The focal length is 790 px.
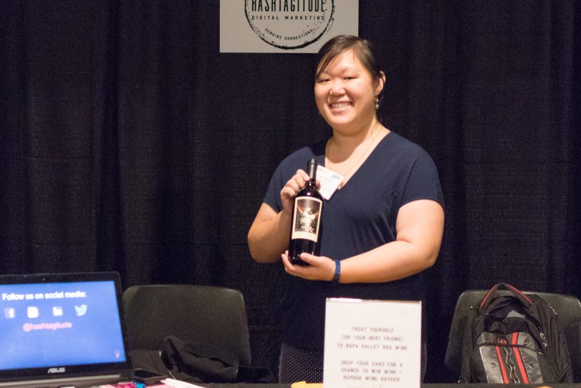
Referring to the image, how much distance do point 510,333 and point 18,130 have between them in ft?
7.20

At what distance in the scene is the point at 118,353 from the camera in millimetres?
1988

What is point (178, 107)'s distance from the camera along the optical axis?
3.43m

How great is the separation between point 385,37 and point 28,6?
153 cm

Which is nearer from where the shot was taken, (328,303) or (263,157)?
(328,303)

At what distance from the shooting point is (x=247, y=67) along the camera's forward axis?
3.40m

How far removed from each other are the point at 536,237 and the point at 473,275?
0.31 meters

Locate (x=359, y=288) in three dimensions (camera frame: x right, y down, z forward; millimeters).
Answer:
(205, 282, 2363)

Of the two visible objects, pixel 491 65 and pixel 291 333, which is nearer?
pixel 291 333

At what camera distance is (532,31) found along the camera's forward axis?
335 centimetres

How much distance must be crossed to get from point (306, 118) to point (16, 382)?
1847mm

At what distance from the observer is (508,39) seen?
11.0 ft

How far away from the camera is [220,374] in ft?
7.89

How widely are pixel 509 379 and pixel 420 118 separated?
1186 mm

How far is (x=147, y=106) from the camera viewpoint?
3.40m

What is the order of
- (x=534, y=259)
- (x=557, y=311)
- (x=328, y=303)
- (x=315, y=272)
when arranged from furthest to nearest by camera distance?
(x=534, y=259) > (x=557, y=311) > (x=315, y=272) > (x=328, y=303)

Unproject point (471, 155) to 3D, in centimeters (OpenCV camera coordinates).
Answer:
(77, -16, 337)

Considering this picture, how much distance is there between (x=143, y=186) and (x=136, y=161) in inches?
4.4

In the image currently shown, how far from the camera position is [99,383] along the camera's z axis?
6.36 ft

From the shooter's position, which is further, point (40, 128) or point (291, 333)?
point (40, 128)

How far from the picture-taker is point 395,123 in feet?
11.1

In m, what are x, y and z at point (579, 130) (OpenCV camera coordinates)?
(1.24, -0.27, 3.39)

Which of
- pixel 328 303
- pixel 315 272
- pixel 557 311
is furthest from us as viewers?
pixel 557 311
